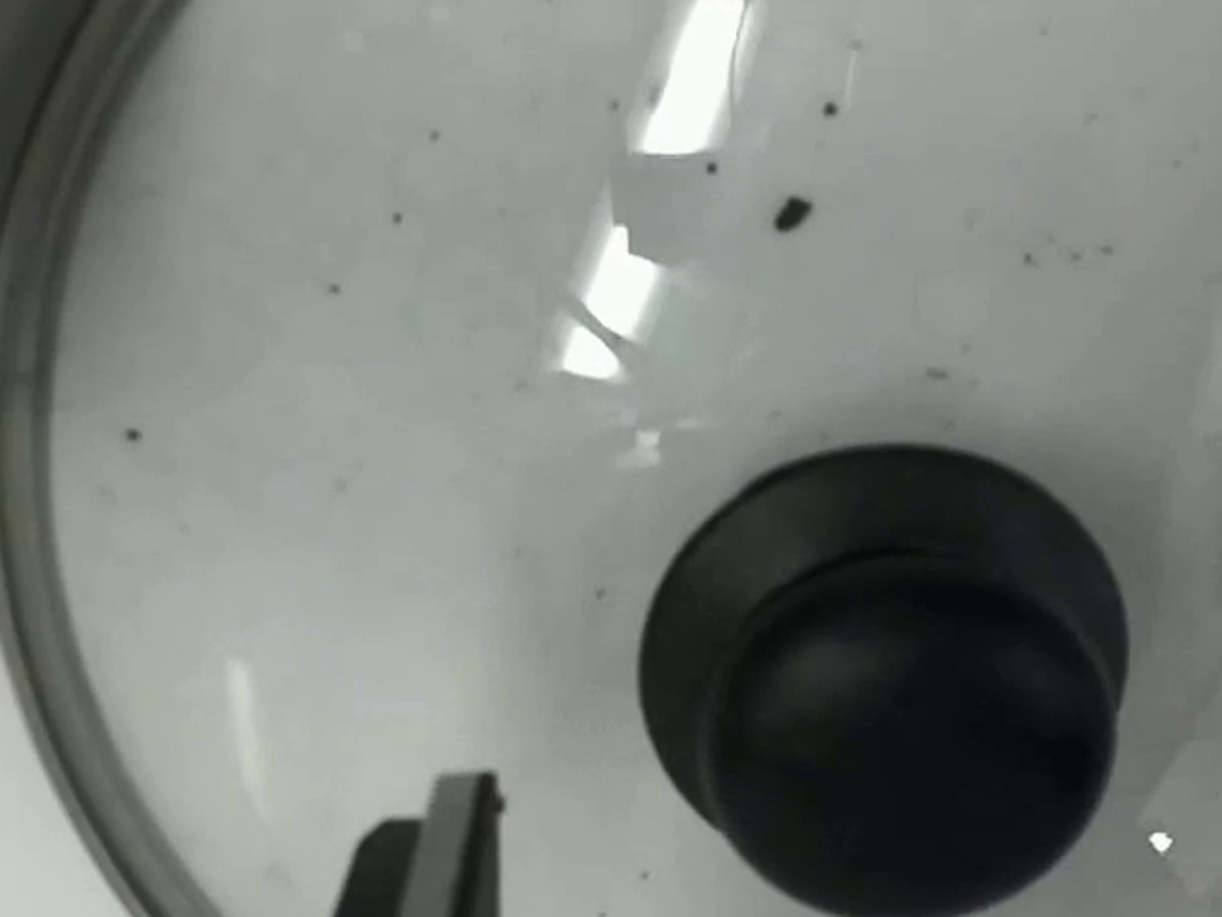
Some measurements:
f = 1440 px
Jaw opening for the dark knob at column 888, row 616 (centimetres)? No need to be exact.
Around 6 cm, I'd say.

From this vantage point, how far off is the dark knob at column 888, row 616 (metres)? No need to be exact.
The depth is 0.18 m.

